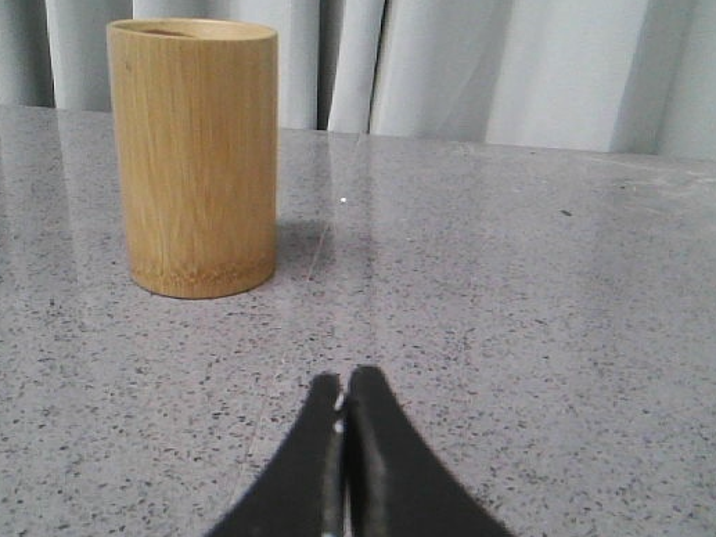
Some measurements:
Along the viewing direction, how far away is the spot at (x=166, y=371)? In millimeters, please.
287mm.
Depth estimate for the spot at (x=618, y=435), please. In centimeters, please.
26.9cm.
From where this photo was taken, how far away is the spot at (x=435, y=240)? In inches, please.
17.1in.
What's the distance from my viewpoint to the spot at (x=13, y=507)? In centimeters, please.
21.7cm.
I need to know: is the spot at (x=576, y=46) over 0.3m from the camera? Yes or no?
Yes.
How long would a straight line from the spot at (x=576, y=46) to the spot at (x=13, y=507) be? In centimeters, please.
59.8cm.
